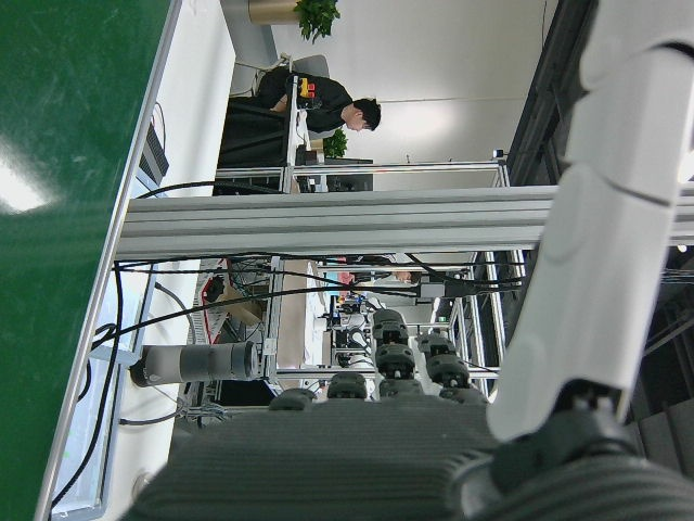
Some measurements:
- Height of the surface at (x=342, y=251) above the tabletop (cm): 15.8
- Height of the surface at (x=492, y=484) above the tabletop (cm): 20.4
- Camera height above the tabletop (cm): 18.8
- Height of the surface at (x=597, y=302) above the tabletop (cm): 21.7
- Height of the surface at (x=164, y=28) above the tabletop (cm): 0.0
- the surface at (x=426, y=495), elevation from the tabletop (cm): 19.4
